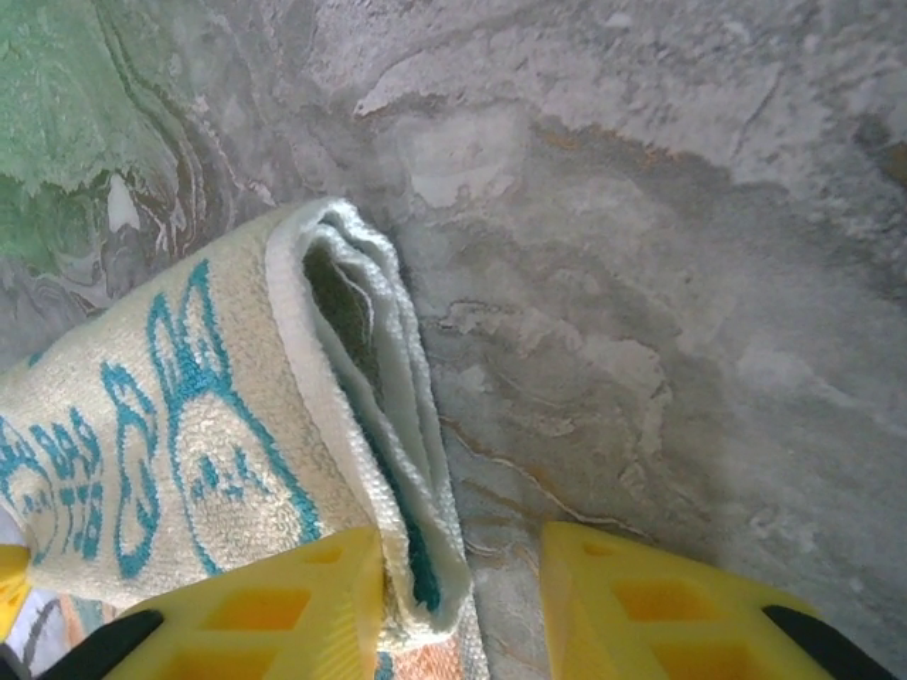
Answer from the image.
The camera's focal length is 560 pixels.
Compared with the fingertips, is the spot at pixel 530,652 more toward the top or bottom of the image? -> Bottom.
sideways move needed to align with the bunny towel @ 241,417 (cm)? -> Left: 4.2cm.
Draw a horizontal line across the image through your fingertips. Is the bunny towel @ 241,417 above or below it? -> Above.
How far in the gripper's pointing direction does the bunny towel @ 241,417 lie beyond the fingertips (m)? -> About 0.020m.
